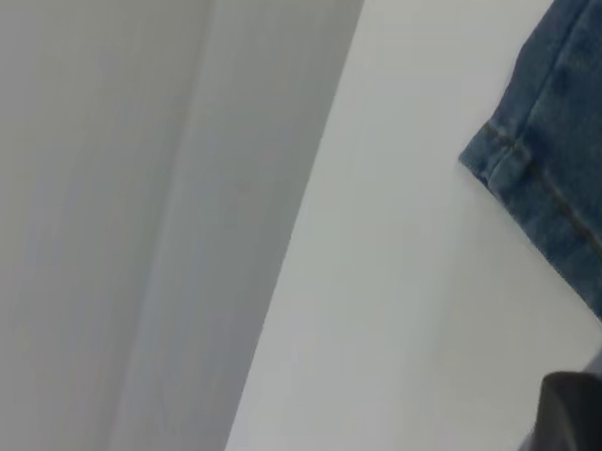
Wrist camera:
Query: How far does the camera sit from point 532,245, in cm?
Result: 29
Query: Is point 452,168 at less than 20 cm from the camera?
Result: no
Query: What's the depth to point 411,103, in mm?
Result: 325
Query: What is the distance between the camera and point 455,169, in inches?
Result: 12
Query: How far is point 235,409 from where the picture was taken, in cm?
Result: 40
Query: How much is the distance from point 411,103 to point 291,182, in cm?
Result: 7
